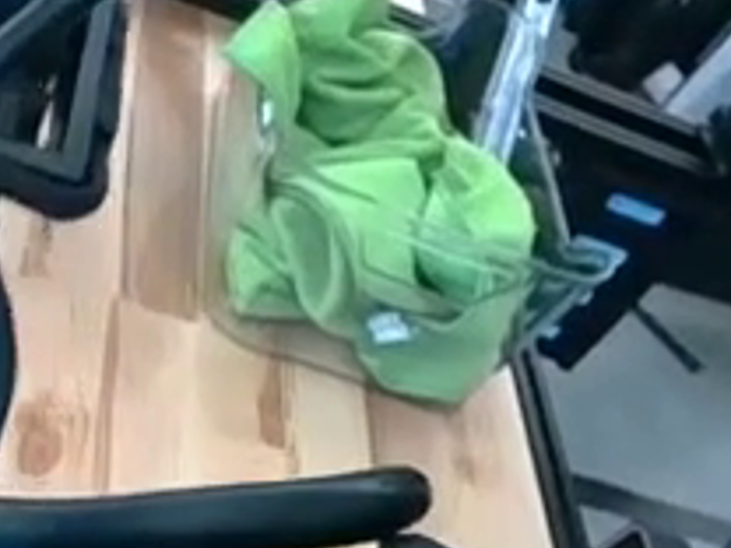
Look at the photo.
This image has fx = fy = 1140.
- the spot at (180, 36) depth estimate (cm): 73.9
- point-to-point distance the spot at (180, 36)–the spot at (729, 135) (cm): 44.5
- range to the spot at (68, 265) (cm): 53.1
